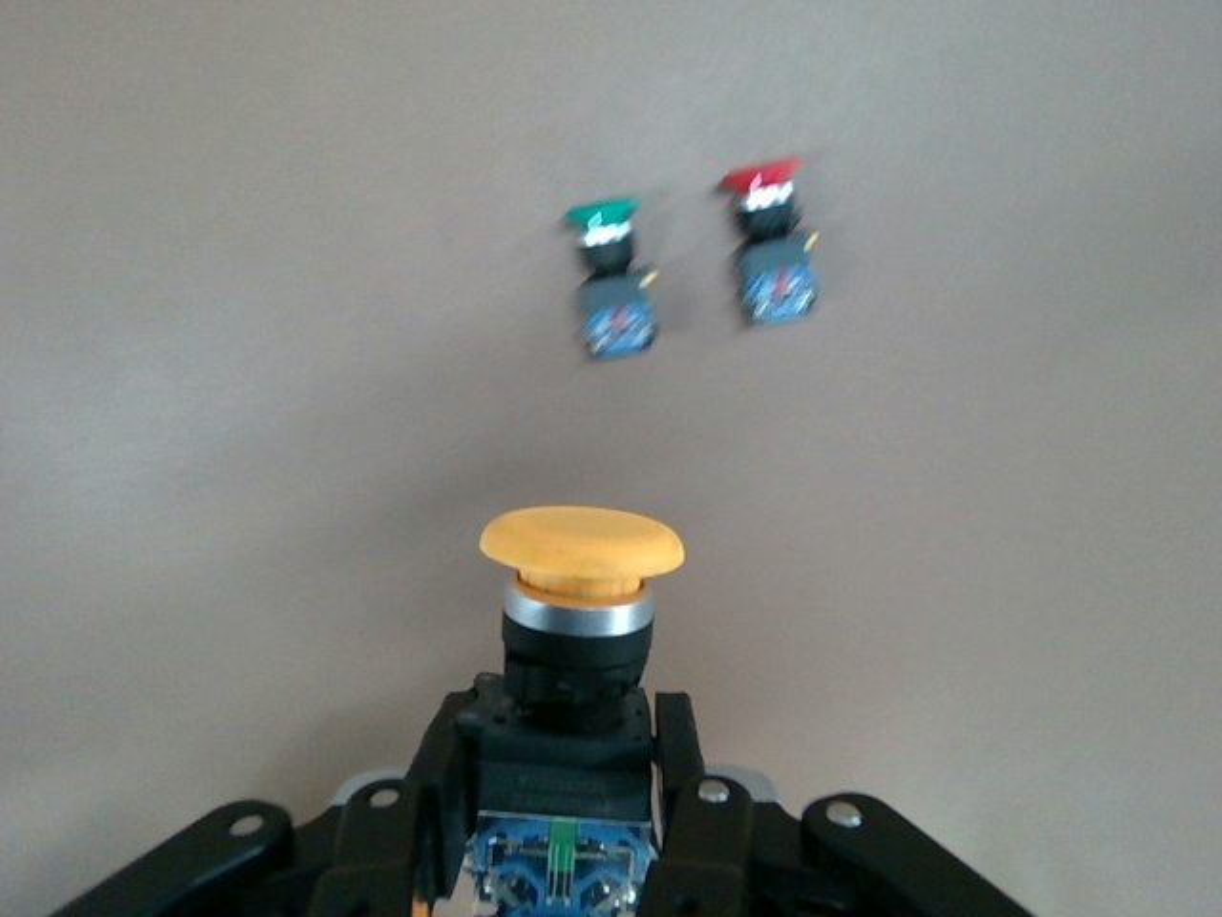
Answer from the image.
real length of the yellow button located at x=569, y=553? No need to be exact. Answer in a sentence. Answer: In the real world, the longest dimension of the yellow button located at x=569, y=553 is about 4 centimetres.
